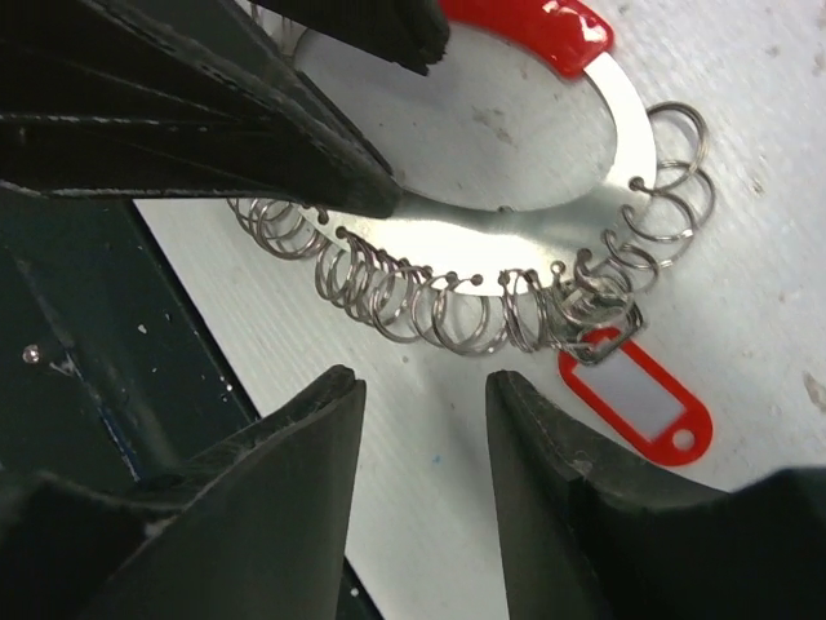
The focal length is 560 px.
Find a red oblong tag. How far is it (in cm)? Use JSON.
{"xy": [629, 388], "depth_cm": 16.2}
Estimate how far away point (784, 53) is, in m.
0.141
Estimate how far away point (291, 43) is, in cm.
18.5
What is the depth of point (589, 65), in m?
0.155
